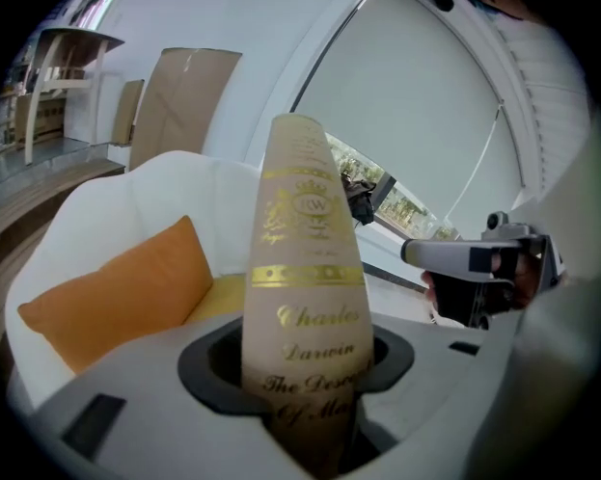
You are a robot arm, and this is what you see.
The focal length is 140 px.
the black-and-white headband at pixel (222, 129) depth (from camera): Not in this picture
